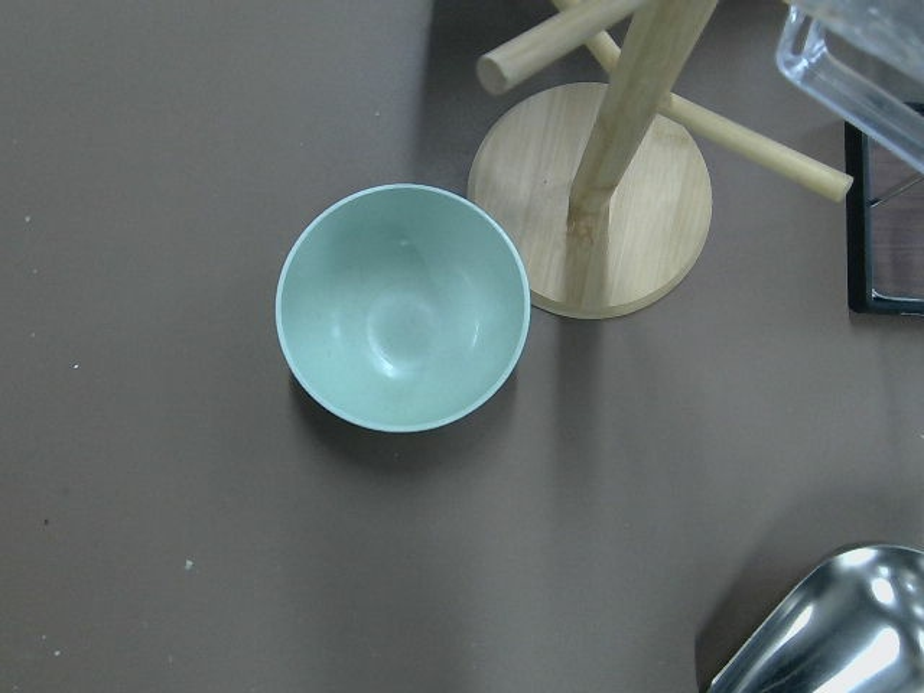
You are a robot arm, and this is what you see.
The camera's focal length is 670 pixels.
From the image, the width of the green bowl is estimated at thirteen centimetres.
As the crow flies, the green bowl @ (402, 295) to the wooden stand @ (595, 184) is thirteen centimetres.
